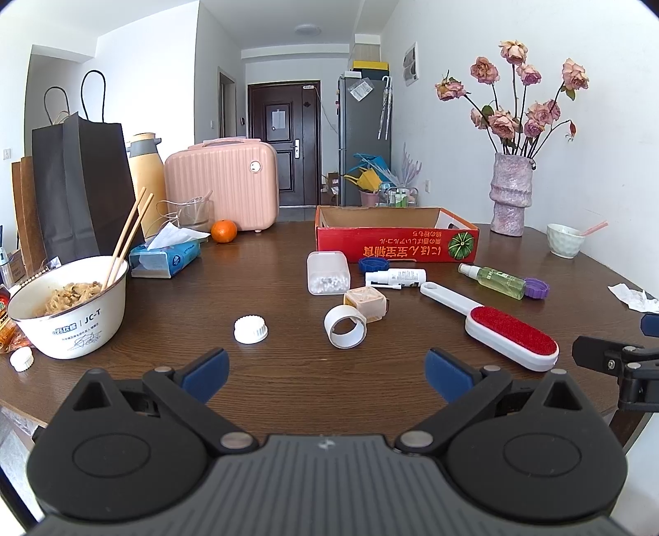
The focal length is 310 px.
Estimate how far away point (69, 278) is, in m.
0.37
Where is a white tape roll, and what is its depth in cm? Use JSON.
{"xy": [344, 341], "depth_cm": 34.7}
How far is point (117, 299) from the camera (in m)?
0.33
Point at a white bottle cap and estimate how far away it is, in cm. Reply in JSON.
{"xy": [470, 270], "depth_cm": 50.6}
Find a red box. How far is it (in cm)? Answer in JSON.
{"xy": [422, 235], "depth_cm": 57.0}
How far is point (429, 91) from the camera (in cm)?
186.3
